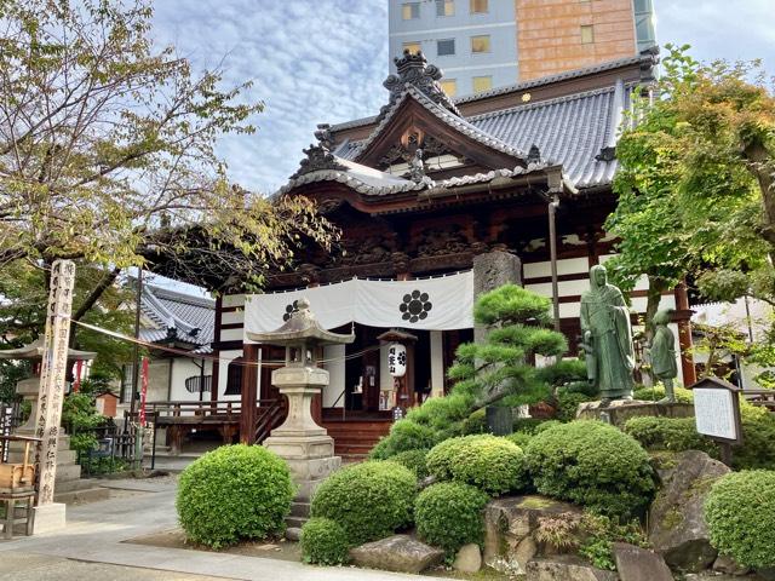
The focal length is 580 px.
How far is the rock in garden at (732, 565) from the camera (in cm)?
512.5
